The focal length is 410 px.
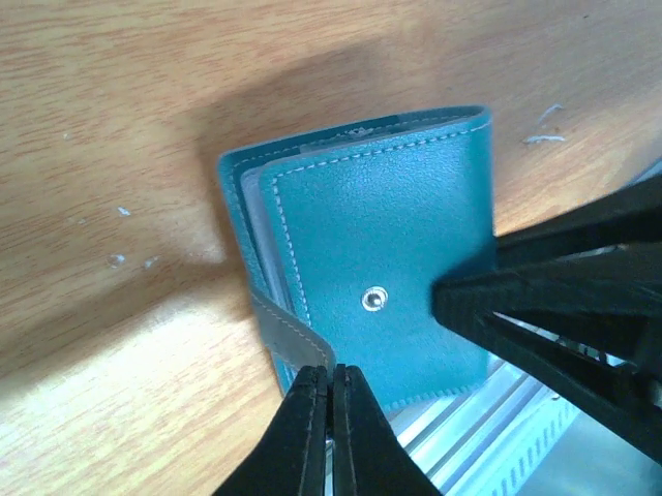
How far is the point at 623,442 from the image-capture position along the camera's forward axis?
1.362 feet

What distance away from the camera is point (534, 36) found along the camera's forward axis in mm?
216

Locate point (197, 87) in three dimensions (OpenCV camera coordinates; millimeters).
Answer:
(-39, -47, 120)

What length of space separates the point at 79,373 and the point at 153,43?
0.095 meters

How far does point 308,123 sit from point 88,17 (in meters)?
0.070

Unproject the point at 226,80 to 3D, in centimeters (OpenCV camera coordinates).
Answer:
(-3.1, -5.1, 12.5)

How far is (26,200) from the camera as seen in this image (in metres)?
0.101

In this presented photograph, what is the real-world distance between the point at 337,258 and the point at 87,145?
0.244 feet

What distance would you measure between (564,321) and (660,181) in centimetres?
5.4

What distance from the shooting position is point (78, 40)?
0.332 ft

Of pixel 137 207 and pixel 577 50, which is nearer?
pixel 137 207

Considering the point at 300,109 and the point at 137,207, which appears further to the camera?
the point at 300,109

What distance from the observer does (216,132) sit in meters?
0.126

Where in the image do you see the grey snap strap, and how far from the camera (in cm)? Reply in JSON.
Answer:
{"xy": [295, 343], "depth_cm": 11.1}

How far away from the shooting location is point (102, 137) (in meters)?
0.108

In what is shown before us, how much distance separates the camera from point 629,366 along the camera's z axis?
0.128 m

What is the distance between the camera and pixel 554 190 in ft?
0.848

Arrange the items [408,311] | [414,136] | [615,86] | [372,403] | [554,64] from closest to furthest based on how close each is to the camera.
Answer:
[372,403], [414,136], [408,311], [554,64], [615,86]
